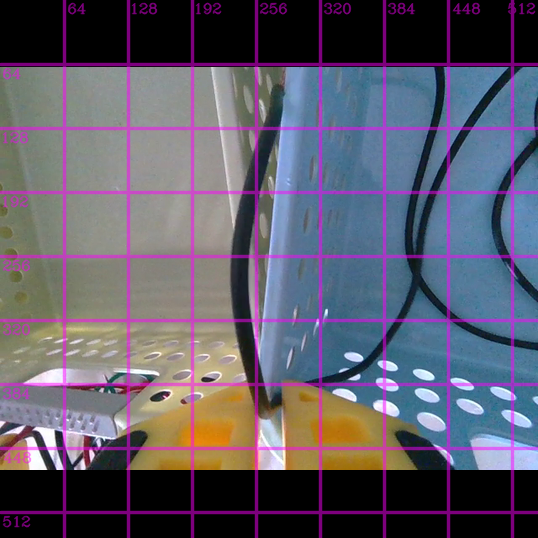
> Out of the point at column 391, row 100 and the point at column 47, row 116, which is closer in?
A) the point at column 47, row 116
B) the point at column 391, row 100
B
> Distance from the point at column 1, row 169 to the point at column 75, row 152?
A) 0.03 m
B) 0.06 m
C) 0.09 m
B
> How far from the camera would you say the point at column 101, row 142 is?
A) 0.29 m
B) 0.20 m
B
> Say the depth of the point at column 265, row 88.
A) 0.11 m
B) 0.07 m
A
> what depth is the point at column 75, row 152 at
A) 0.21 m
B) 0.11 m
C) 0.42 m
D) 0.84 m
A
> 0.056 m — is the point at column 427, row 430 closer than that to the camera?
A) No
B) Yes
A
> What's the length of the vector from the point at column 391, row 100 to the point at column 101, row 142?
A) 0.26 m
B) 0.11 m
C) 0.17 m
C
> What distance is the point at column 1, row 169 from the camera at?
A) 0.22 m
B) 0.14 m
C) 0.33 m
A
